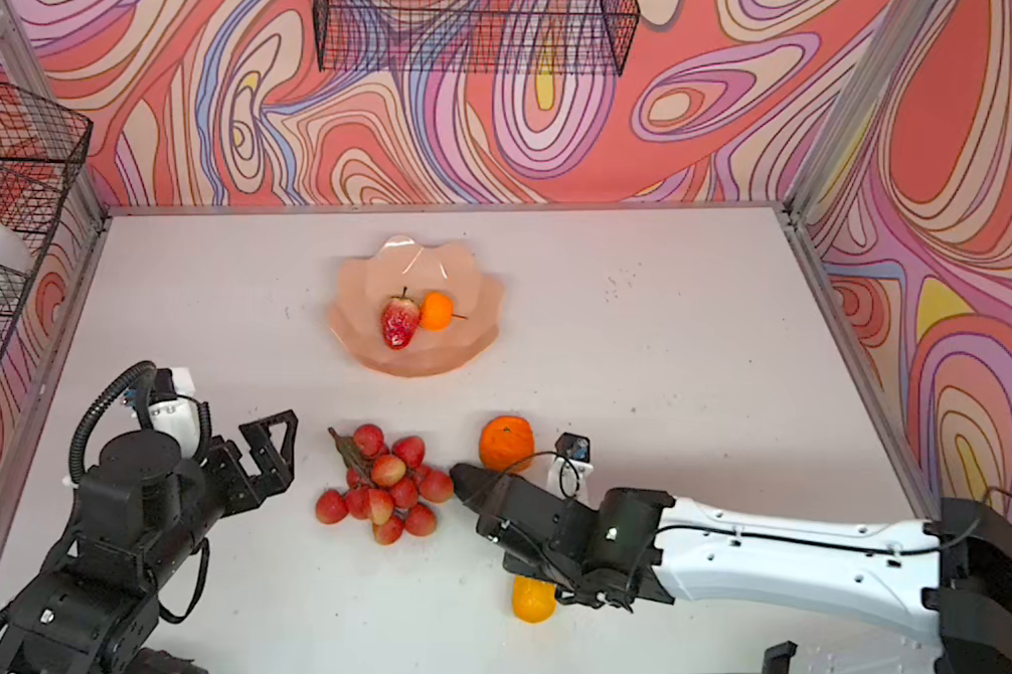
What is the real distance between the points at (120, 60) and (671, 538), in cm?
95.0
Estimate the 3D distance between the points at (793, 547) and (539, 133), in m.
0.802
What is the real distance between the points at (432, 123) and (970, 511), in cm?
86.6
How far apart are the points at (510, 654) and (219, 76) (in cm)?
86.1
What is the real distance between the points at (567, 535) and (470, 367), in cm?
41.0
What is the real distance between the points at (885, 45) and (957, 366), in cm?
45.0
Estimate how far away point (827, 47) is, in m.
1.069
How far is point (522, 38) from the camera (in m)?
1.052
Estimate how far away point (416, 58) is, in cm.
108.8
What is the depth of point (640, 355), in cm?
106.0
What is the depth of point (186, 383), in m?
0.659
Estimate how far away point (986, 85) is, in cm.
86.9
